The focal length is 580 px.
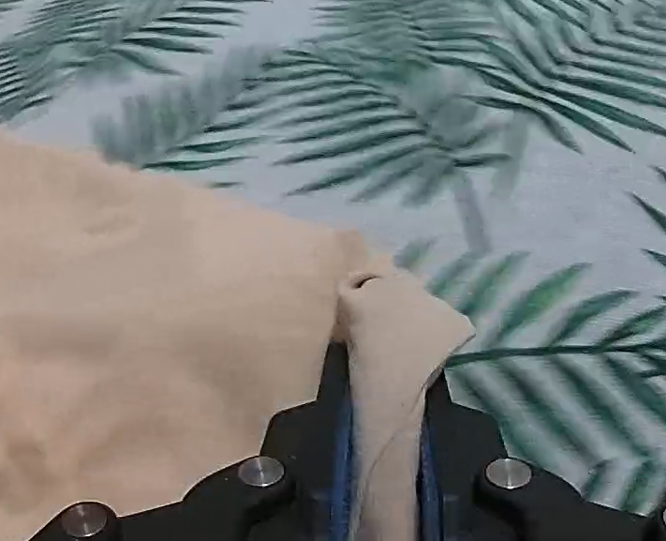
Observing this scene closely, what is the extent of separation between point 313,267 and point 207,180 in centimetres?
6.3

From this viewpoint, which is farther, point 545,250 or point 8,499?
point 545,250

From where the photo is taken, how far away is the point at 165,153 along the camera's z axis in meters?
0.201

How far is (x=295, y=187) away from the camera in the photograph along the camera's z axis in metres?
0.179

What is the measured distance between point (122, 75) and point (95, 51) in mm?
39

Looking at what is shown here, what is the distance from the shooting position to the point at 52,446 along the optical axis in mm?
128

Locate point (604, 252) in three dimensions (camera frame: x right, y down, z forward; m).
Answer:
(0.076, -0.004, 0.149)

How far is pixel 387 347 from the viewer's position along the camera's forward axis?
0.111 meters

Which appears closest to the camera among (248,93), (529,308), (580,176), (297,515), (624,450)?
(297,515)

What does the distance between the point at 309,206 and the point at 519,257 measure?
0.208 ft

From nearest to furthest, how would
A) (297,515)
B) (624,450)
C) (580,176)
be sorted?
(297,515)
(624,450)
(580,176)

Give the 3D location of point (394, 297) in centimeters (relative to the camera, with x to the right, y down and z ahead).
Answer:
(1.3, 0.6, 12.2)

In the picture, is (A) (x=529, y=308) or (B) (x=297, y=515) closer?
(B) (x=297, y=515)

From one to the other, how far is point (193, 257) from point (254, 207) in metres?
0.025

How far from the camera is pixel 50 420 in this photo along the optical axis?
0.132 meters

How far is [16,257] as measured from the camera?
172mm

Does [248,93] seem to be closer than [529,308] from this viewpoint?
No

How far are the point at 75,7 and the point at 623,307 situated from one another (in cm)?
33.1

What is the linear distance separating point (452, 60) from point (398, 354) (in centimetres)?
14.1

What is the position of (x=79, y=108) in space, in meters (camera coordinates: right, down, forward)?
(-0.113, -0.068, 0.230)

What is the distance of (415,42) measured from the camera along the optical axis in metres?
0.218

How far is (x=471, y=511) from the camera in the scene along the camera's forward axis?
77 mm

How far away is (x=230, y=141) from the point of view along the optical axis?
0.653 ft
